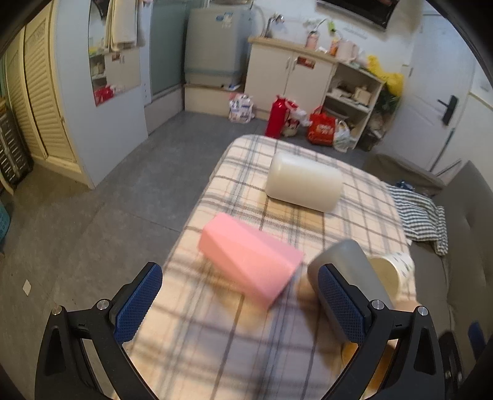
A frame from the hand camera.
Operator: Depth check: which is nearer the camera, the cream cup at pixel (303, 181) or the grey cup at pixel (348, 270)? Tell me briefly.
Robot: Going with the grey cup.
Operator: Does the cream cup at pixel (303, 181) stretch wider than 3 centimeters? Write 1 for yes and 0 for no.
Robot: 1
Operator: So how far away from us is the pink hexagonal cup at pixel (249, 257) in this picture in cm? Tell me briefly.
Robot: The depth is 16.1 centimeters.
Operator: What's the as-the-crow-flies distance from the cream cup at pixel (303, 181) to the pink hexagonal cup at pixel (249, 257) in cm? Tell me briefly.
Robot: roughly 13.3 centimeters
